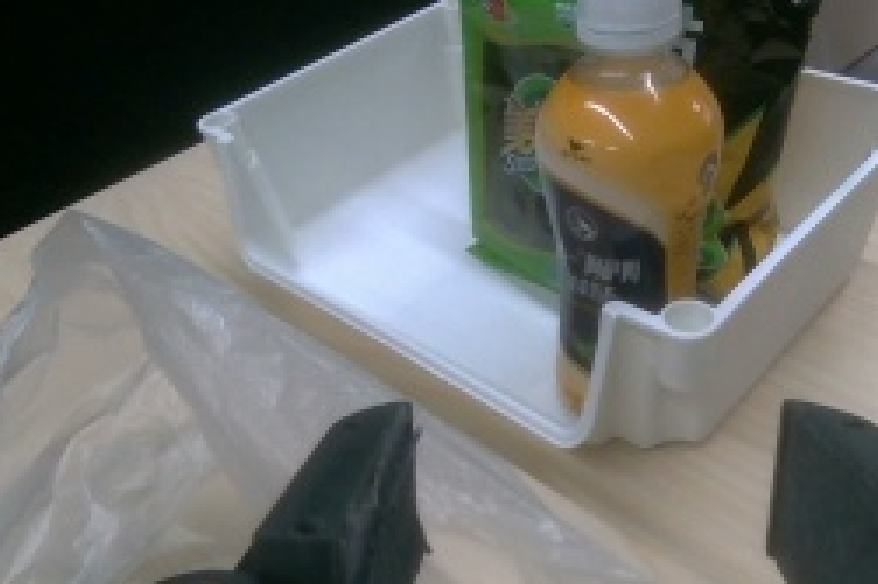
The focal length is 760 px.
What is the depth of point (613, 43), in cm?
21.4
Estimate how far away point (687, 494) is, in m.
0.292
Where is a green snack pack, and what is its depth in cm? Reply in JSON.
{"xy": [508, 127], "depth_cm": 34.9}
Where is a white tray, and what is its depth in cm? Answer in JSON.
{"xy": [348, 211], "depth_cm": 45.4}
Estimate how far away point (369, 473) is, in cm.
8.2
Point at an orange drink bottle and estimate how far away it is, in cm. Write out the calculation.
Position in the image: (627, 180)
Opposite edges: (547, 199), (715, 199)
Apparent size = 715 − 547 = 168 px
True size ≈ 5.5 cm
Depth = focal length × true size / apparent size = 760 × 5.5 / 168 = 24.9 cm
